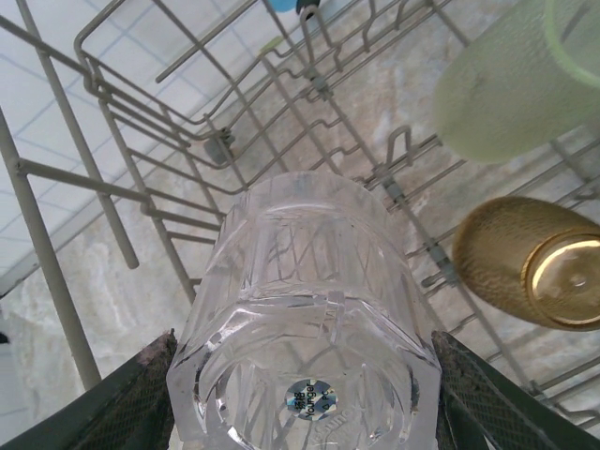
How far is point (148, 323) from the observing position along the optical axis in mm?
387

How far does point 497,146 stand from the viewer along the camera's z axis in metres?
0.213

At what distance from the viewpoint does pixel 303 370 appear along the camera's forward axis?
0.084m

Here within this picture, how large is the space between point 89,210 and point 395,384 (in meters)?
0.458

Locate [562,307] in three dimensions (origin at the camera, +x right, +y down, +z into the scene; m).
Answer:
(0.122, 0.037, 0.169)

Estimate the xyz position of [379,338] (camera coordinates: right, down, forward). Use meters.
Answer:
(0.017, 0.023, 0.077)

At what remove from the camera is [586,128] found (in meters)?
0.276

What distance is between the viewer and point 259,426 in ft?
0.281

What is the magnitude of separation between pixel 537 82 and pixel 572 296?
0.099m

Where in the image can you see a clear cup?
[309, 281]

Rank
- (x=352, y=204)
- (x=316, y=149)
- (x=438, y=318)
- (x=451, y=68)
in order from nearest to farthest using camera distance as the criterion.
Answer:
(x=352, y=204)
(x=451, y=68)
(x=438, y=318)
(x=316, y=149)

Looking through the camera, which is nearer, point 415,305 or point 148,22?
point 415,305

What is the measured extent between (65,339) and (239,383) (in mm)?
438

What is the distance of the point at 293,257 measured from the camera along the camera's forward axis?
0.297ft

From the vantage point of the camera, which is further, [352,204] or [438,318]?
[438,318]

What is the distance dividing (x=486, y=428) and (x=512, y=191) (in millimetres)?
266

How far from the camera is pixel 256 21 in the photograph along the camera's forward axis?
0.368 m

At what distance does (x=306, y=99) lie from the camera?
1.179 feet
